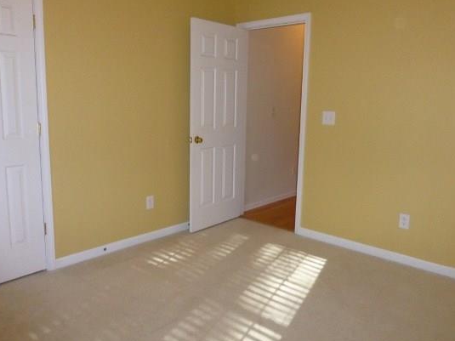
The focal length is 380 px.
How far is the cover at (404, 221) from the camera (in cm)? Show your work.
Edges: (404, 213), (404, 229)
Physical size ≈ 12.9 cm
Size in the image = 229 - 213 = 16 px
Distance from the camera = focal length · physical size / size in the image = 380 · 12.9 / 16 = 306.4 cm
